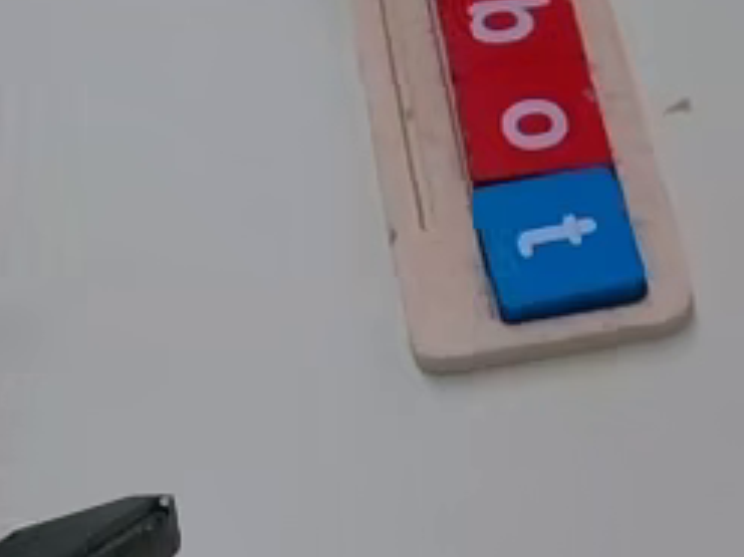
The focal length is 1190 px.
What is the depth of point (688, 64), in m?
0.26
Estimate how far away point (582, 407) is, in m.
0.23
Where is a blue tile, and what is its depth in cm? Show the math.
Pixel: (555, 233)
Edges: (485, 258), (630, 230)
Apparent span = sqrt((630 - 485)^2 + (258 - 230)^2) = 148 px
Physical span ≈ 3.0 cm
Depth = focal length * physical span / apparent span = 1190 * 3.0 / 148 = 24.1 cm
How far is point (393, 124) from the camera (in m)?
0.26
